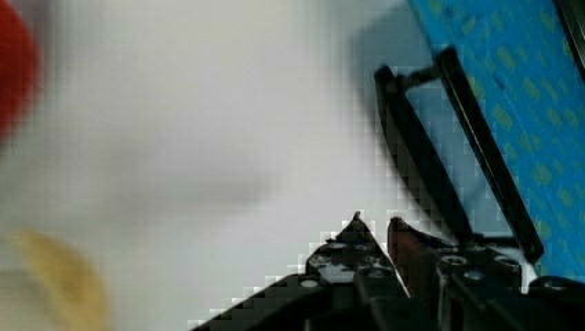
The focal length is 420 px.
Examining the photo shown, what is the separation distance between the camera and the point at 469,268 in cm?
12.2

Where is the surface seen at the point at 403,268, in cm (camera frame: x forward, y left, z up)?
(15.9, -3.8, -4.0)

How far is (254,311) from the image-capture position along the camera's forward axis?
0.310 ft

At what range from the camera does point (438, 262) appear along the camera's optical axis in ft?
0.42

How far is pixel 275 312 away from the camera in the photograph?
0.307 ft

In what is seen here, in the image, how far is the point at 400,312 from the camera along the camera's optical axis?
8.7 cm

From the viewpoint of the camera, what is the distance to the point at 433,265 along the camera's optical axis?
5.11 inches

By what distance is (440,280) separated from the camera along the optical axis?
12.5 centimetres

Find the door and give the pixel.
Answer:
[509, 88]

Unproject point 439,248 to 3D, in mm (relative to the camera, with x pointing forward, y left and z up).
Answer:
(138, -44, -28)

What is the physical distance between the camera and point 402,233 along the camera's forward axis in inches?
6.26
